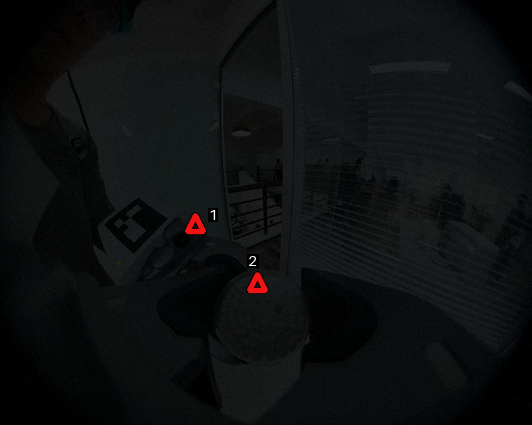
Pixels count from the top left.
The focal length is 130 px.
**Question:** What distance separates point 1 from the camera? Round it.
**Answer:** Approx. 119 centimeters.

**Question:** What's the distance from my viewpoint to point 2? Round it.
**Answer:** Approx. 8 centimeters.

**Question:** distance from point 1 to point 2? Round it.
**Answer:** Approx. 133 centimeters.

